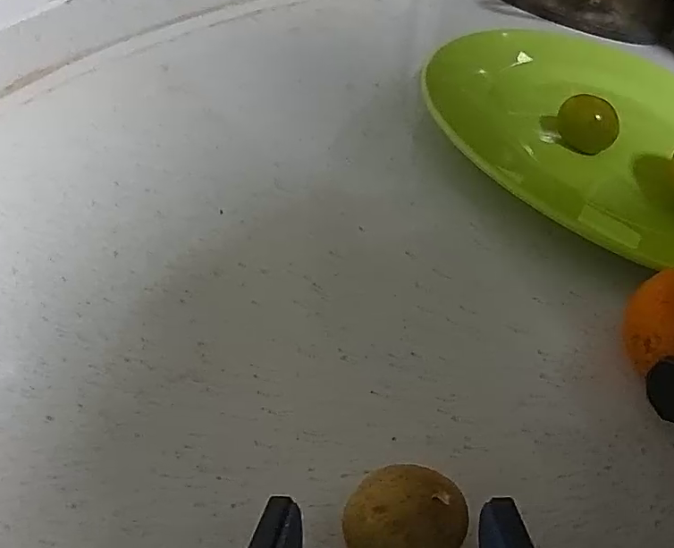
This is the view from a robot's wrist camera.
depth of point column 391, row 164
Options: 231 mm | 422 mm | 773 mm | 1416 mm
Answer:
231 mm
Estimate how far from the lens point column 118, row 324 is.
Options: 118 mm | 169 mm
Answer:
169 mm
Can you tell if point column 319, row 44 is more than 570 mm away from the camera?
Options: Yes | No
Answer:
No
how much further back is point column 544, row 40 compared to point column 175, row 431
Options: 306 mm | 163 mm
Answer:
163 mm
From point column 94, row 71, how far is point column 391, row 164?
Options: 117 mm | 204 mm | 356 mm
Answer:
204 mm
